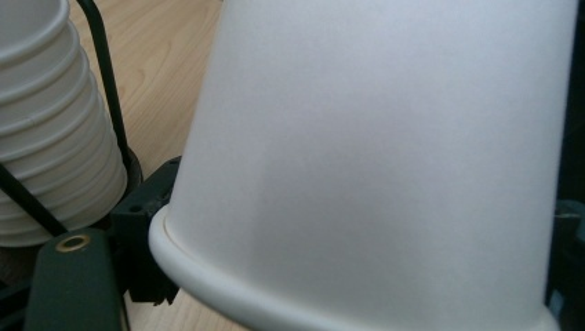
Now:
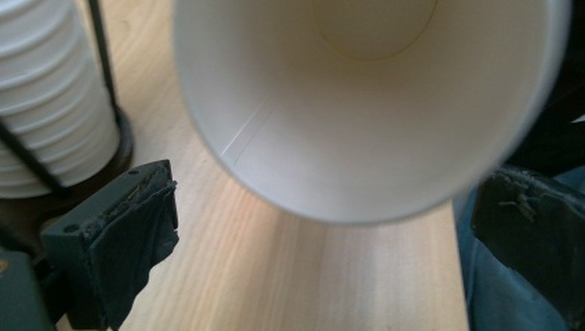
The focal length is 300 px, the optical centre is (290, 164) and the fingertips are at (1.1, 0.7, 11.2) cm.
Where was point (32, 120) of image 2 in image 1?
[34, 165]
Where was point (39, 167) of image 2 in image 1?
[42, 213]
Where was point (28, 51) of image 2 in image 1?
[30, 96]
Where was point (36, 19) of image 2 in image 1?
[40, 63]
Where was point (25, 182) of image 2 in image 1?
[27, 230]
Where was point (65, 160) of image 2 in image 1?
[69, 205]
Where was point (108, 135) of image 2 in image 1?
[116, 177]
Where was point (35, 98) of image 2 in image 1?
[37, 142]
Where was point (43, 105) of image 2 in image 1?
[46, 149]
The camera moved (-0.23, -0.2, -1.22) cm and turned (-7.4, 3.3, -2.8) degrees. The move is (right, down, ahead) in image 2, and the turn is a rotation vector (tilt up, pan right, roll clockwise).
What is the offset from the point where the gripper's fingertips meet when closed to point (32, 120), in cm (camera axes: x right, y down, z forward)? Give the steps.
Same point in image 1: (34, 165)
Lens distortion: small
Corrected for the turn = (34, 165) rotated by (7.4, -3.3, 2.8) degrees = (1, 111)
Parallax in x = 1 - 32 = -31 px
Pixels from centre = 1 - 290 = -289 px
Depth = (focal length × move right - pixels from centre × move ahead) / parallax = (300 × (-0.23) - (-289) × (-1.22)) / (-31) = (-69 - 352.58) / (-31) = -421.58 / (-31) = 13.6 cm
Right of the camera ≈ -11.9 cm
Down from the camera ≈ -2.0 cm
Offset = (right, down, depth) - fingertips = (-11.9, -2.0, 13.6) - (1.1, 0.7, 11.2) = (-13.0, -2.7, 2.4) cm
Between the fingers? no
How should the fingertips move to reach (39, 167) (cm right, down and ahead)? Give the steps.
Same point in image 1: (42, 213)
Lens distortion: small
Corrected for the turn = (42, 213) rotated by (7.4, -3.3, 2.8) degrees = (13, 162)
Parallax in x = 13 - 39 = -26 px
Pixels from centre = 13 - 290 = -277 px
Depth = (focal length × move right - pixels from centre × move ahead) / parallax = (300 × (-0.23) - (-277) × (-1.22)) / (-26) = (-69 - 337.94) / (-26) = -406.94 / (-26) = 15.7 cm
Right of the camera ≈ -13.3 cm
Down from the camera ≈ 0.1 cm
Offset = (right, down, depth) - fingertips = (-13.3, 0.1, 15.7) - (1.1, 0.7, 11.2) = (-14.4, -0.6, 4.5) cm
Between the fingers? no
